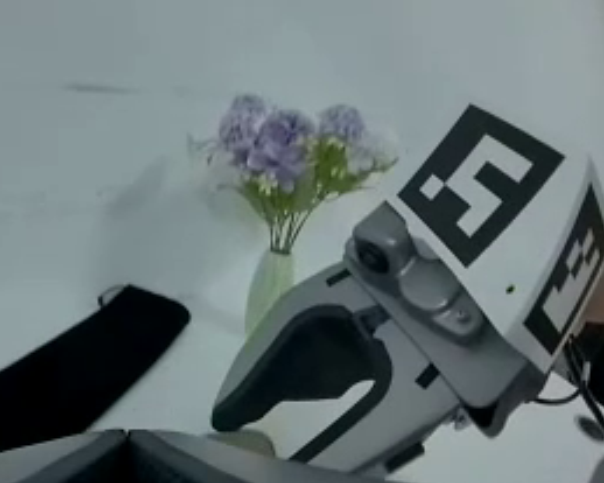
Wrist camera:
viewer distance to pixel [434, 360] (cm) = 16.5
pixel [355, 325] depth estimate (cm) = 19.4
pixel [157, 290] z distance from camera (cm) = 50.2
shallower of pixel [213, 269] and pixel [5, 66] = pixel [5, 66]
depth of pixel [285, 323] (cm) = 20.1
